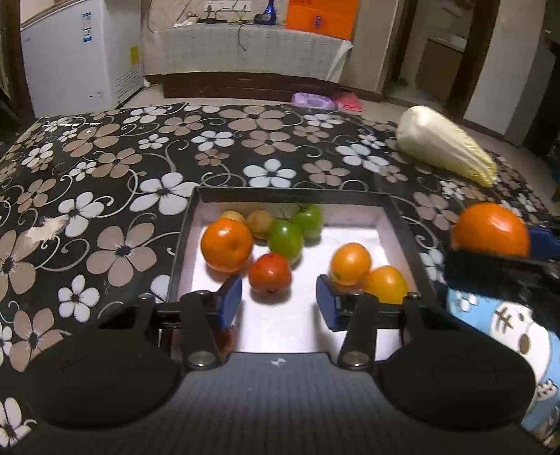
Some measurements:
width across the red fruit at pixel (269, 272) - 29 mm
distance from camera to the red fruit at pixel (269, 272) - 170 mm
